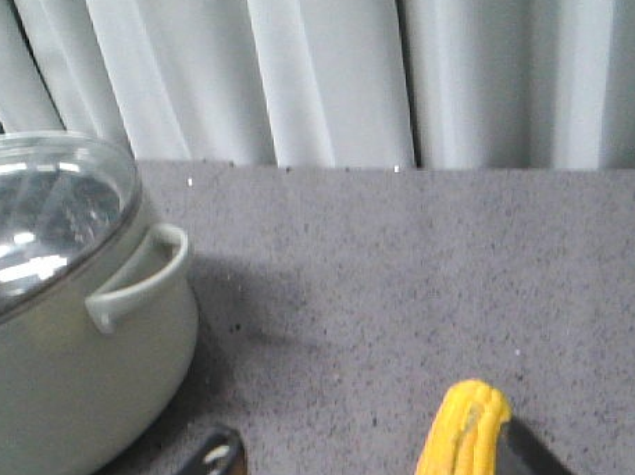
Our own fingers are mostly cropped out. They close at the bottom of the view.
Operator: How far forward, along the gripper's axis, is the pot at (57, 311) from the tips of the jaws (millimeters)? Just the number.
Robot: 214
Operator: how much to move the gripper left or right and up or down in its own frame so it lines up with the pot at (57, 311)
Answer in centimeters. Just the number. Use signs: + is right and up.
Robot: [-14.9, -5.9]
